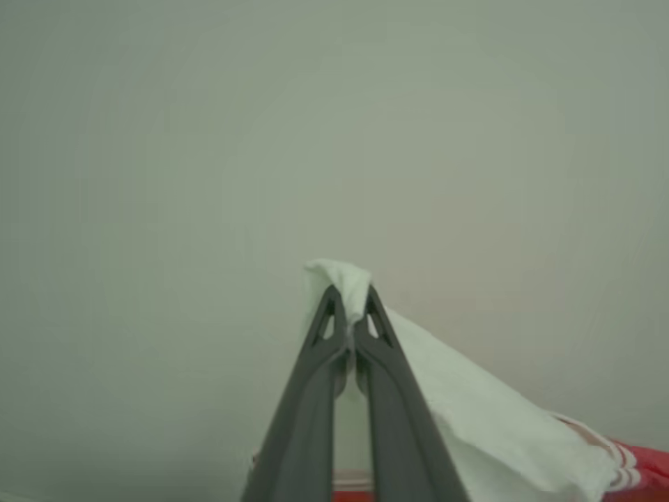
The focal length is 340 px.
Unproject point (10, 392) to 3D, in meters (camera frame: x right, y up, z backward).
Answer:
(-0.487, -0.212, -0.492)

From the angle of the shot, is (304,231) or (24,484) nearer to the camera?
(304,231)

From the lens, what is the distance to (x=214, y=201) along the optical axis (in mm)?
436

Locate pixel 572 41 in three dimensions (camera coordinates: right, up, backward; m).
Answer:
(0.286, 0.252, -0.401)

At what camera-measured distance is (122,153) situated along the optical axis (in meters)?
0.423

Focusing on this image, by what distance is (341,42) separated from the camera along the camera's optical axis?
0.401 metres

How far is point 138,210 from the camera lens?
0.437 metres

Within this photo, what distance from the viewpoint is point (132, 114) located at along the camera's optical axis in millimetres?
414

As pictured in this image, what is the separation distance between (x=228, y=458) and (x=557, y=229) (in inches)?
23.31

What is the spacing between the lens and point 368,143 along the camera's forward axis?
1.393 ft

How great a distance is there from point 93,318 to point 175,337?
4.49 inches

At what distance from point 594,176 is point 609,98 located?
0.096 m

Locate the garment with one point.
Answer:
(495, 426)

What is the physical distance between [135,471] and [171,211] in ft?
1.415

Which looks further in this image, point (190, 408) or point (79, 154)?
point (190, 408)

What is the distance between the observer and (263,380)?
19.26 inches

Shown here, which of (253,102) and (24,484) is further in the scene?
(24,484)

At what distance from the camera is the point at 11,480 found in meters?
0.536
